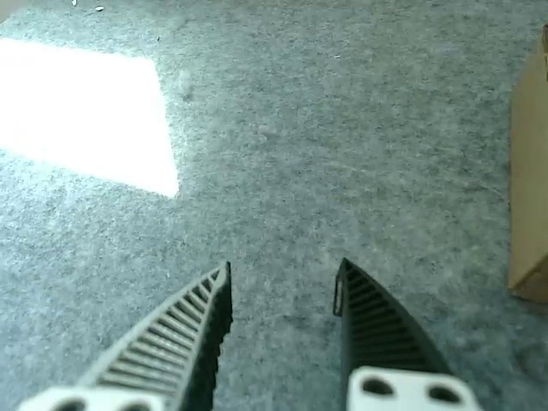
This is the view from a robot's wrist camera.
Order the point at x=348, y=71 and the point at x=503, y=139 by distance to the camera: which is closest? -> The point at x=503, y=139
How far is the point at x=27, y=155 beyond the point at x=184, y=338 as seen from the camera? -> 7.8 inches
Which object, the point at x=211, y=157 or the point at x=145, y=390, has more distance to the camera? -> The point at x=211, y=157
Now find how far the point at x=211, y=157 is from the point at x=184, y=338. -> 7.3 inches
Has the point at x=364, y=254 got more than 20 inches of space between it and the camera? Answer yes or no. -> No
